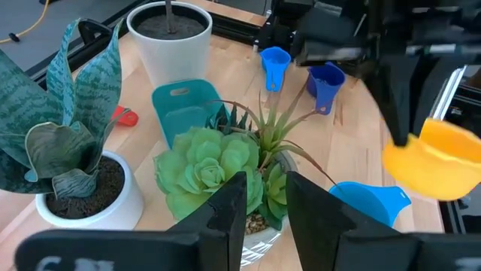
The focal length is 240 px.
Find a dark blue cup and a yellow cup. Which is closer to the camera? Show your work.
Dark blue cup: pixel (326, 79), depth ~ 53.5 cm
Yellow cup: pixel (434, 165), depth ~ 20.0 cm
Comparison: 20.0 < 53.5
Closer to the camera: yellow cup
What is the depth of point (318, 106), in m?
0.517
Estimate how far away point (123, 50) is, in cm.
57.4
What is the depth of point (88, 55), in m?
0.535
